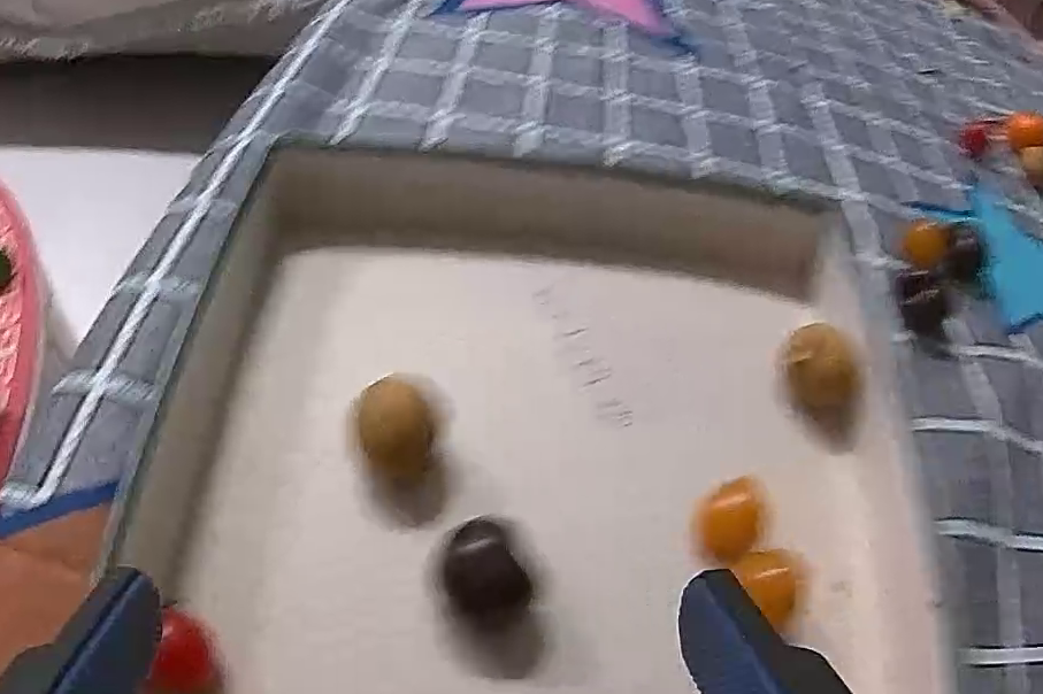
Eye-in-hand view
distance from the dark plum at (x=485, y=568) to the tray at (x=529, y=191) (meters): 0.139
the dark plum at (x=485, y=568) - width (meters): 0.020
